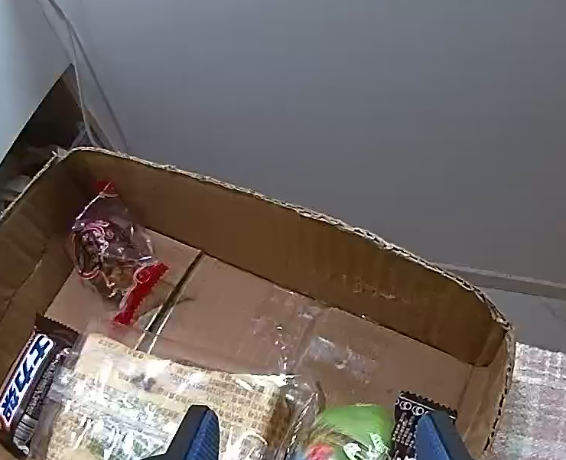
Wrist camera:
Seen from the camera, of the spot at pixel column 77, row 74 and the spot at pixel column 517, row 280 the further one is the spot at pixel column 517, row 280.
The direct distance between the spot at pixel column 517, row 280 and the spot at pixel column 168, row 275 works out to 834 mm.
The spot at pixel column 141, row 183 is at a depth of 248 mm.
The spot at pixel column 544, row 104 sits 542 mm from the camera.
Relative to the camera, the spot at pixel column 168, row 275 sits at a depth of 263 mm.
